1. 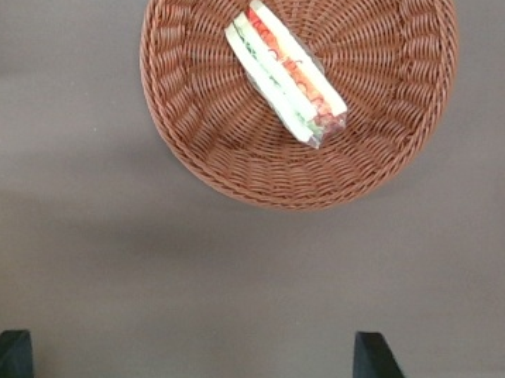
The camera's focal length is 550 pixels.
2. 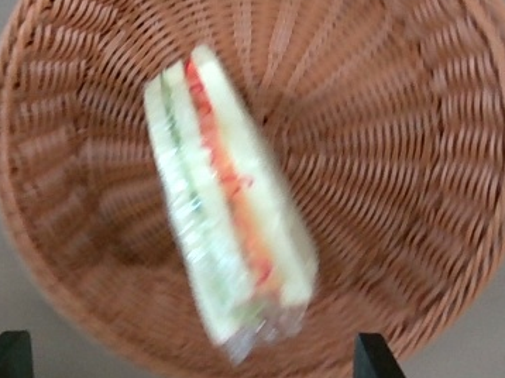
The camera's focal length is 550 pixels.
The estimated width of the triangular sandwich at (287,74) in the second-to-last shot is 5.3 cm.
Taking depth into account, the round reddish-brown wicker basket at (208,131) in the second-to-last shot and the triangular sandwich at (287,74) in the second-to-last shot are 12.4 cm apart.
